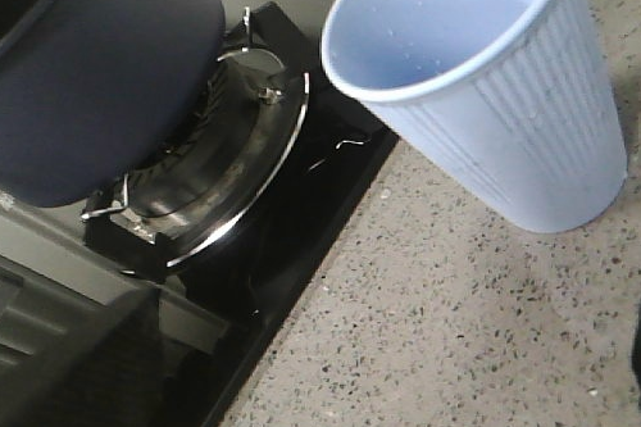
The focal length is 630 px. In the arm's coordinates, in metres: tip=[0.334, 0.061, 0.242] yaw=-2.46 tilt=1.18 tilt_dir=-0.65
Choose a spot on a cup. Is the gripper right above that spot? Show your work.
Cup: pixel (460, 31)
Where the gripper would land: below the image
Gap right in the image ≈ 0.007 m
Gap up in the image ≈ 0.129 m
Image right, in the arm's axes = (cos(yaw), sin(yaw)) = (cos(-2.46), sin(-2.46)) = (-0.777, -0.630)
Image up, in the arm's axes = (-sin(yaw), cos(yaw)) = (0.630, -0.777)
Move = gap right * image right + gap up * image up = 0.007 * (-0.777, -0.630) + 0.129 * (0.630, -0.777) = (0.076, -0.105) m
Goal = tip + move = (0.334, 0.061) + (0.076, -0.105) = (0.410, -0.044) m
Distance to move = sqrt(0.076^2 + (-0.105)^2) = 0.130 m
Lined up (within 0.02 m)? 0.130 >= 0.02, so no
